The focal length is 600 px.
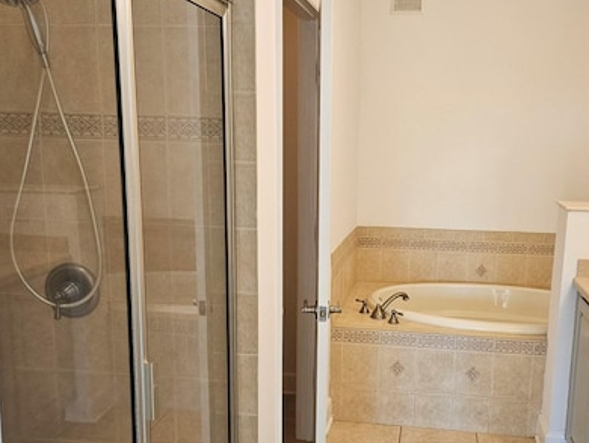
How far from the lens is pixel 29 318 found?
1.80 metres

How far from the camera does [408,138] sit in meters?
4.06

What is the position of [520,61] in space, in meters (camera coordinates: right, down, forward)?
(1.49, -1.06, 3.84)

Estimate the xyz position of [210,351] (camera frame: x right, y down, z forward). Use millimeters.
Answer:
(-251, 398, 1840)

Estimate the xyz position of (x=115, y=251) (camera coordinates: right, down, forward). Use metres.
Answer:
(-0.45, 0.08, 1.59)

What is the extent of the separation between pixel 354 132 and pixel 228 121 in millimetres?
2262

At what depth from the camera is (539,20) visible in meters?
3.78

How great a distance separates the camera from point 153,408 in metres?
1.53

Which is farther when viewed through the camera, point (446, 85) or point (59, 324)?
point (446, 85)

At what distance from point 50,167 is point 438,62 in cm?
288

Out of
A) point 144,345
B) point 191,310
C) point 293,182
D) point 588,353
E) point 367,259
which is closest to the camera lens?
point 144,345

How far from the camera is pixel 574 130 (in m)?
3.82

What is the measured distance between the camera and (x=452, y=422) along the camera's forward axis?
3.16 m

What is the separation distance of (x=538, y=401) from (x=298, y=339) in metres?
1.34

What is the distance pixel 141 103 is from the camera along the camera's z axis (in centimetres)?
150

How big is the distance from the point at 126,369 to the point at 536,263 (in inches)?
125

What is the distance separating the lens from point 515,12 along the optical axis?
12.5 ft

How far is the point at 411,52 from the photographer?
397cm

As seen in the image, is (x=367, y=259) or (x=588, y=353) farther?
(x=367, y=259)

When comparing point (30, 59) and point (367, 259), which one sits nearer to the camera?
point (30, 59)

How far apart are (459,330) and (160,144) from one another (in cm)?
213

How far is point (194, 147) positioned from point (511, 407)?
7.58ft

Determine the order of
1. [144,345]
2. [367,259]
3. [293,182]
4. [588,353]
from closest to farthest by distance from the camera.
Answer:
1. [144,345]
2. [588,353]
3. [293,182]
4. [367,259]
